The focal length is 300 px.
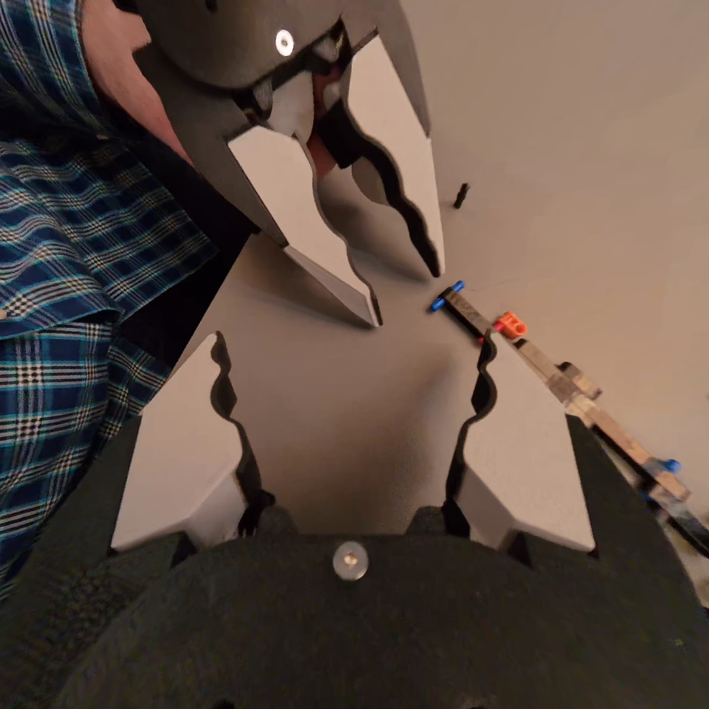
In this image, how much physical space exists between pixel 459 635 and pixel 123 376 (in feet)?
0.731

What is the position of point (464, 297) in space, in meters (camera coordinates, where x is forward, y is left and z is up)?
(0.177, -0.066, 0.034)

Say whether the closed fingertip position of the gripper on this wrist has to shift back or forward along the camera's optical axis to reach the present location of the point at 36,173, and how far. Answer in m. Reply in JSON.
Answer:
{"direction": "forward", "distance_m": 0.032}

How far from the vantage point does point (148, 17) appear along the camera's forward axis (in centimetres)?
9.0

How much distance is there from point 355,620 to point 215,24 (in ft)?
0.524

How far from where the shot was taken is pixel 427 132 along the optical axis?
0.133 meters

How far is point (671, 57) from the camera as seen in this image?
8.82 inches

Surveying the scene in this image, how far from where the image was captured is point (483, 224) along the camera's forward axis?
0.623 feet

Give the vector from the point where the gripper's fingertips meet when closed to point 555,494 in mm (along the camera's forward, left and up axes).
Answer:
(-89, -43, -45)

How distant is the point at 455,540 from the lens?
5.2 centimetres

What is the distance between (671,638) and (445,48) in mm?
338

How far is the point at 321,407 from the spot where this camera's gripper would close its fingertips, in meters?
0.049

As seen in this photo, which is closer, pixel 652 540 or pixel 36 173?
pixel 652 540

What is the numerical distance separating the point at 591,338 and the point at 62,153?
1.158 feet

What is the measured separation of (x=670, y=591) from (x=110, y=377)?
247 millimetres

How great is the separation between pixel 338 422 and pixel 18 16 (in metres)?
0.230

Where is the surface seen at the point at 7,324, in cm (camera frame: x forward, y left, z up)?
(11.1, 12.9, 1.1)

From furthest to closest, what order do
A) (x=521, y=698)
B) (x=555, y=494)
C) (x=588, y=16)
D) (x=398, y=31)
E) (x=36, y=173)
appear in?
(x=588, y=16) > (x=36, y=173) > (x=398, y=31) > (x=555, y=494) > (x=521, y=698)

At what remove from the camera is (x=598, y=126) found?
0.684 feet

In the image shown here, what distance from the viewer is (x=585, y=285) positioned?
0.582 ft

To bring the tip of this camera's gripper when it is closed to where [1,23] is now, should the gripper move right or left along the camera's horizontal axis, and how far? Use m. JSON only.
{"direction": "left", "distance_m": 0.155}

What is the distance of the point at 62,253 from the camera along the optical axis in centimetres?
13.9

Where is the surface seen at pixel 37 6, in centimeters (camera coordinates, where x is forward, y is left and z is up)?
(12.6, 13.4, 14.7)

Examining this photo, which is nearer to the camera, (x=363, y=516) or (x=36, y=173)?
(x=363, y=516)

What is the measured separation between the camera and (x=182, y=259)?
9.04 inches

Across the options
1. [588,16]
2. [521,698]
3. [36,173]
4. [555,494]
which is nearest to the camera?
[521,698]

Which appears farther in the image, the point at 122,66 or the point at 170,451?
the point at 122,66
